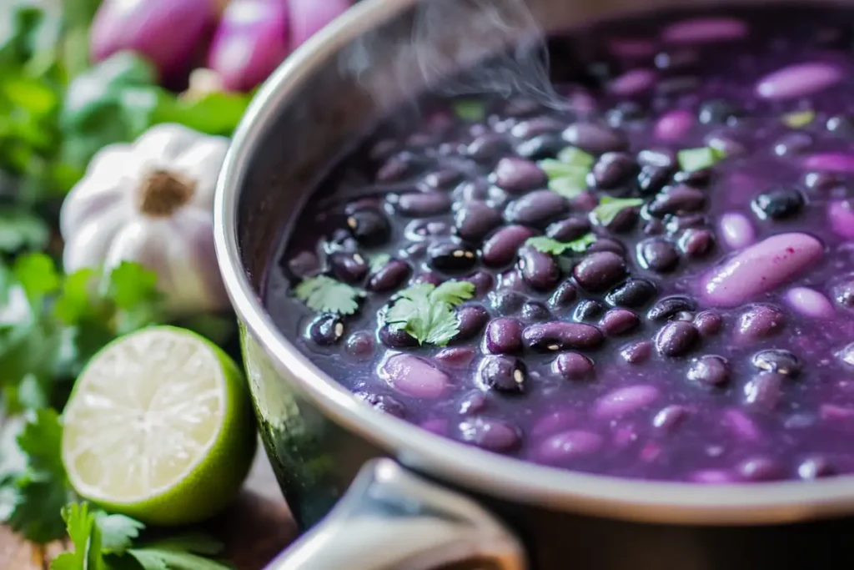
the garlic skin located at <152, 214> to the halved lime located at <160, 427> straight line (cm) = 8.1
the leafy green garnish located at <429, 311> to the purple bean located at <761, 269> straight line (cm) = 7.5
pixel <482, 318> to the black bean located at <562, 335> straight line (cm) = 2.0
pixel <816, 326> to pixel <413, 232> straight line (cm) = 10.0
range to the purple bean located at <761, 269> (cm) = 34.2
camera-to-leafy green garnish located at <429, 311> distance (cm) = 34.4
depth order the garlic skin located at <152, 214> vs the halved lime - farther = garlic skin
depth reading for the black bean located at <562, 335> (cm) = 33.1
